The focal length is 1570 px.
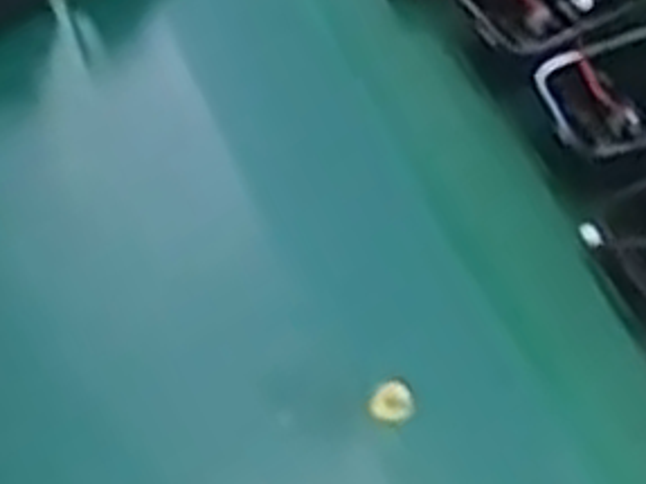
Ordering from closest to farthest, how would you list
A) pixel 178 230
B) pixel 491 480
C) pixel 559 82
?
pixel 491 480 < pixel 178 230 < pixel 559 82

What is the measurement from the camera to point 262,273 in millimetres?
449

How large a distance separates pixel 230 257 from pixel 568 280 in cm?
9.8

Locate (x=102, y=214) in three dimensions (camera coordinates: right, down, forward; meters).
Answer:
(-0.065, -0.008, 0.458)

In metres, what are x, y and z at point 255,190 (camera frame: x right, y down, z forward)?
(-0.020, -0.016, 0.472)

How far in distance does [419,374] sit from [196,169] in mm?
99

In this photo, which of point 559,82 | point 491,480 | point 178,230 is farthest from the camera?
point 559,82

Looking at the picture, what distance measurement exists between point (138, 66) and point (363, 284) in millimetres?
123

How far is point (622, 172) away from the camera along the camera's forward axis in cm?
47.5

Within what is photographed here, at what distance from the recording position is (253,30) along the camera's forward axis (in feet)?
1.713

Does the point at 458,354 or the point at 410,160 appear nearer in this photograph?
the point at 458,354

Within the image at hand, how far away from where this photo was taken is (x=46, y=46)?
0.510 m

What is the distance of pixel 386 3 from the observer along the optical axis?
0.546 m

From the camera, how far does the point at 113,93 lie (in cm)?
51.1

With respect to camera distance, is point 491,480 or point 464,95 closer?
point 491,480

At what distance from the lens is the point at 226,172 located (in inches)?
18.75

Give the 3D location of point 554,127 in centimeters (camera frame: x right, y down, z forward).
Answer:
(7.3, -3.6, 50.2)

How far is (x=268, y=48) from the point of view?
515 millimetres

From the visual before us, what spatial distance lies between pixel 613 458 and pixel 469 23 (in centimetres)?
17.2

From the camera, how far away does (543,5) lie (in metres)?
0.529

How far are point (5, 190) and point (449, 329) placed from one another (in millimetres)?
136

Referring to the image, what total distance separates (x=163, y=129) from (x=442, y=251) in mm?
98

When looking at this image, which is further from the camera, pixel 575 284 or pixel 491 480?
pixel 575 284
